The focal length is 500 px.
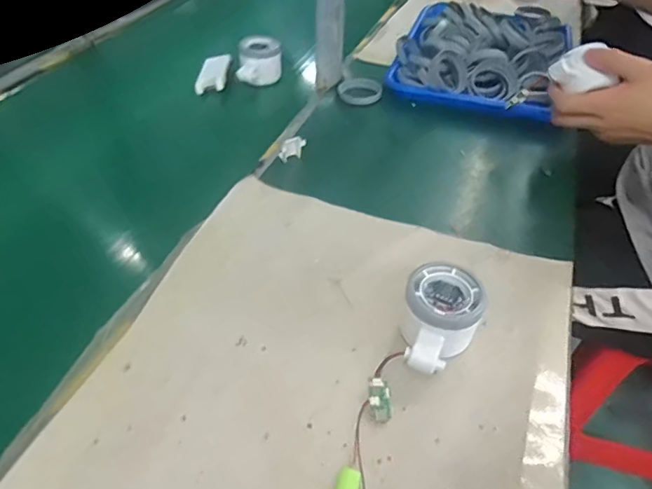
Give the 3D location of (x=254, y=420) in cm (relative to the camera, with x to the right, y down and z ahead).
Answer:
(-5.0, 12.3, 35.0)

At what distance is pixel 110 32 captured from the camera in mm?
866

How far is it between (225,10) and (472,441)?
129.6 centimetres

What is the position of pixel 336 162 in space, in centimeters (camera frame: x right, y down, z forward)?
(1.4, -10.4, 63.7)

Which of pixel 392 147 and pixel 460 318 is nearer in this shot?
pixel 460 318

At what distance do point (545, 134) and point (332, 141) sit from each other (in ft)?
0.86

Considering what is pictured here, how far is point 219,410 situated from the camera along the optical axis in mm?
355

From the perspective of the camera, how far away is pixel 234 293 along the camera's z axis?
433 millimetres

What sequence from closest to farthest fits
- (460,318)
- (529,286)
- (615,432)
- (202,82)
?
(460,318) → (529,286) → (202,82) → (615,432)

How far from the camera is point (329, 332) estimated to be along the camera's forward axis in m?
0.41

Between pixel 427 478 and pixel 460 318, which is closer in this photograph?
pixel 427 478

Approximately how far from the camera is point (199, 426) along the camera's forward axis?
34.6cm

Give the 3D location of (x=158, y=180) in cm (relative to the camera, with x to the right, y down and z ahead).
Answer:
(-34.0, -13.1, 102.0)

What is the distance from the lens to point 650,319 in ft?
2.22

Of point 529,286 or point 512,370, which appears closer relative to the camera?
point 512,370

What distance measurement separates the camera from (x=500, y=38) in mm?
748

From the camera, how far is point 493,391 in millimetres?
373

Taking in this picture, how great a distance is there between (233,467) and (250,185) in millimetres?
292

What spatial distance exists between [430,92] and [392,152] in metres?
0.11

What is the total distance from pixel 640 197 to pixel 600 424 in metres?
0.76

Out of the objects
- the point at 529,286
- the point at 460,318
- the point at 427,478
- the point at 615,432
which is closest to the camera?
the point at 427,478

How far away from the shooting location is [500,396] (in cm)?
37.1

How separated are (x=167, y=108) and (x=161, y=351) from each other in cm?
73.8
